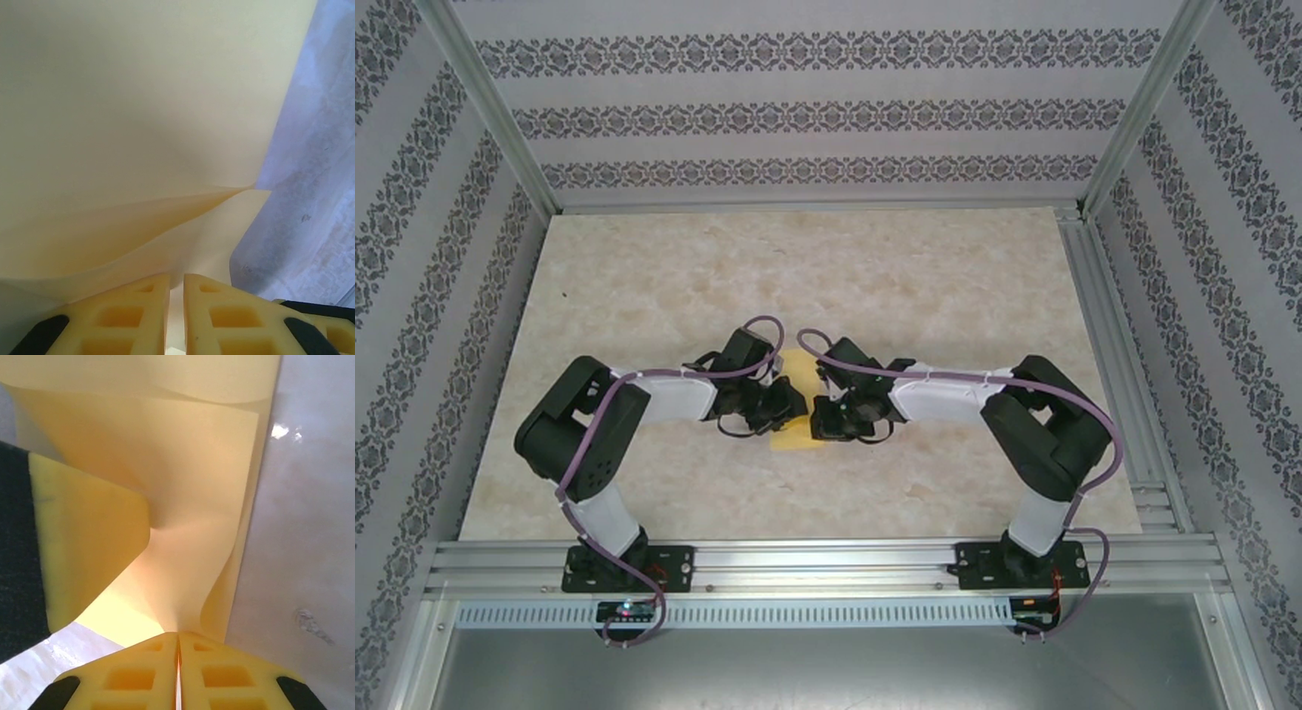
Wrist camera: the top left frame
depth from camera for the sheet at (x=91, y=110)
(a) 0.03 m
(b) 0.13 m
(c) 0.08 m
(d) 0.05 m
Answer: d
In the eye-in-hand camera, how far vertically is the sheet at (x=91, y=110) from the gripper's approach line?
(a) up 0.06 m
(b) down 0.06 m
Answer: a
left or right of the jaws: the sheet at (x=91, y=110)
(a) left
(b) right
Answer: a
